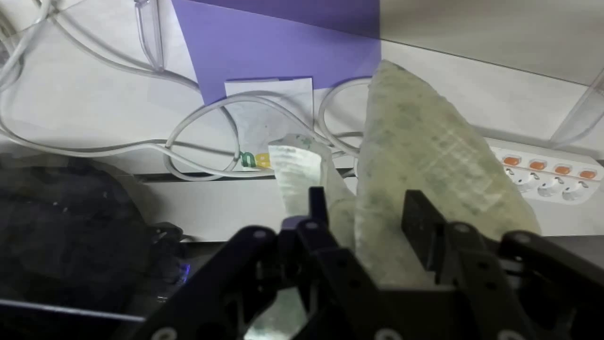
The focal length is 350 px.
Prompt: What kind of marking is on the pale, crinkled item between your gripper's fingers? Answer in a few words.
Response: Faint grey-green blotches

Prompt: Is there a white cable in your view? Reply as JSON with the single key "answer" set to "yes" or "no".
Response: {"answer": "yes"}

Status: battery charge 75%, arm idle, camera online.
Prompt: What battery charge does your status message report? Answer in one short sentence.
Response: The battery charge is 75%.

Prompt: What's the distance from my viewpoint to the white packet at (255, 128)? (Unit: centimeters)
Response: 53.4

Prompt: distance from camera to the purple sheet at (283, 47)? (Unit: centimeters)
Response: 46.7

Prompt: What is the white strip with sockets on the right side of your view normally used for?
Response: It is used to supply electricity to several devices from one outlet.

